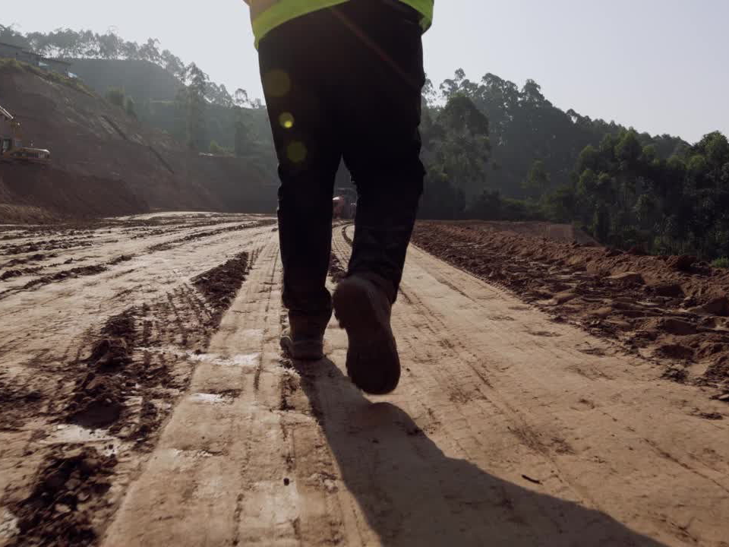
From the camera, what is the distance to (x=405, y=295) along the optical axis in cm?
356

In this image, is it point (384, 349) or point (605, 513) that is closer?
point (605, 513)

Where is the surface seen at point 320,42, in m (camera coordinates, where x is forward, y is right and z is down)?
(1.72, -0.14, -0.74)

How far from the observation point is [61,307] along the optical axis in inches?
104

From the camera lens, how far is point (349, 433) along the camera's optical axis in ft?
4.64

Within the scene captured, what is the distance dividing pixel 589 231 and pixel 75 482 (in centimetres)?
4710

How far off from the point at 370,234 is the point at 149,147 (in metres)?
46.9

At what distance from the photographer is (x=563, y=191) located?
53.9m

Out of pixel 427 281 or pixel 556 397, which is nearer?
pixel 556 397

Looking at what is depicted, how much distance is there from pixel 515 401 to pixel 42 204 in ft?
72.7

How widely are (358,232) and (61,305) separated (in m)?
1.75

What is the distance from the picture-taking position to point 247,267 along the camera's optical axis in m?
4.76

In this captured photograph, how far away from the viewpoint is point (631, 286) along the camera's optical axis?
398cm

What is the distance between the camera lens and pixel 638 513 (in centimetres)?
106

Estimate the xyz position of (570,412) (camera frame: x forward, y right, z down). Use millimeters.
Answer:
(1579, 593, 400)

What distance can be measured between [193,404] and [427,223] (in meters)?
20.2

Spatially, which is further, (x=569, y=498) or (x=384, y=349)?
(x=384, y=349)

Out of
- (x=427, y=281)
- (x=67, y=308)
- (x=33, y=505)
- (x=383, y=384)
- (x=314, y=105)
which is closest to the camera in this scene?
(x=33, y=505)

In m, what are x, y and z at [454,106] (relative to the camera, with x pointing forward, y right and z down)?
(65.85, 10.87, -20.22)

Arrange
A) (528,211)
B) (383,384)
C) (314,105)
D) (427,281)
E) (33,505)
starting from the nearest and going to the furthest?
(33,505) → (383,384) → (314,105) → (427,281) → (528,211)

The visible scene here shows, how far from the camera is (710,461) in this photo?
4.20ft

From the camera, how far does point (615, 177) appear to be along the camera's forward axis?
51.6m

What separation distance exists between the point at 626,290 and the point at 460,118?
6589 cm
